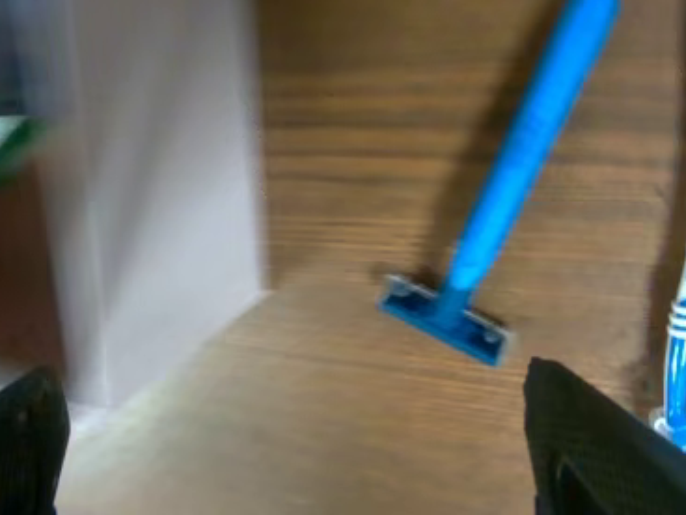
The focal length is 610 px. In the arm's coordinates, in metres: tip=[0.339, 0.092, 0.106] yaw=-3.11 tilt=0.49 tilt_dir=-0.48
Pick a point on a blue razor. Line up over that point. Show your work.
Blue razor: at (440, 316)
Where the gripper would land: (432, 222)
Gap right in the picture ≈ 0.006 m
Gap up in the picture ≈ -0.027 m
Picture right, in the arm's axes = (cos(yaw), sin(yaw)) = (cos(-3.11), sin(-3.11)) = (-1.000, -0.032)
Picture up, in the arm's axes = (-sin(yaw), cos(yaw)) = (0.032, -1.000)
Move = gap right · picture right + gap up · picture up = 0.006 · (-1.000, -0.032) + (-0.027) · (0.032, -1.000) = (-0.007, 0.027) m
Goal = tip + move = (0.339, 0.092) + (-0.007, 0.027) = (0.332, 0.119) m
Length of the move = √((-0.007)² + 0.027²) = 0.028 m
Lined up already (within 0.02 m)? 0.028 ≥ 0.02, so no
